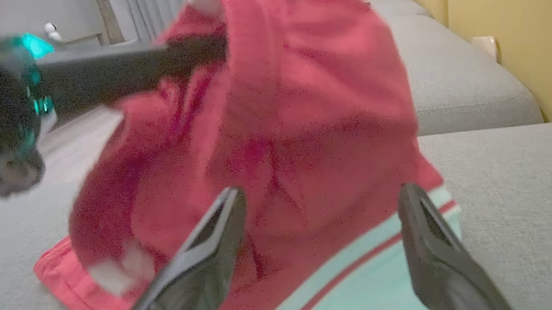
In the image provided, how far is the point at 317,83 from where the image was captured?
15.6 cm

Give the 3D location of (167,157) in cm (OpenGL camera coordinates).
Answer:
(-5.1, -0.1, -18.6)

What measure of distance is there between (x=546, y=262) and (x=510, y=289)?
0.036m

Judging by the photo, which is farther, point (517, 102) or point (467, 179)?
point (517, 102)

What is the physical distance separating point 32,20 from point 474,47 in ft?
10.548

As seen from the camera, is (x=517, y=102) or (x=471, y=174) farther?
(x=517, y=102)

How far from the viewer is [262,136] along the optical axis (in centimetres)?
16.3

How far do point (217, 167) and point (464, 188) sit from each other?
0.233m

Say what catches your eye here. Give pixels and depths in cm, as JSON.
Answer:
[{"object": "garment", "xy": [301, 112], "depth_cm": 15.7}]

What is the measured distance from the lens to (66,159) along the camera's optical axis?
197.9 cm

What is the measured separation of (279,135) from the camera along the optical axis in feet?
0.529

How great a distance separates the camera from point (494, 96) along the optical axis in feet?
1.992

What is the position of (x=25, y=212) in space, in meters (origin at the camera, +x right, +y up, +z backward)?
(-0.310, -0.072, -0.496)

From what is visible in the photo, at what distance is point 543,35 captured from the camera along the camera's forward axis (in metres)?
0.615

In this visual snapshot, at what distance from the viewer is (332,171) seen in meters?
0.163

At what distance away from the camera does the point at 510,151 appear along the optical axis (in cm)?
35.1

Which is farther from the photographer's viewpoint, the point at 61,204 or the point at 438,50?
the point at 438,50

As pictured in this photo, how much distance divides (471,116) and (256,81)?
0.559 metres
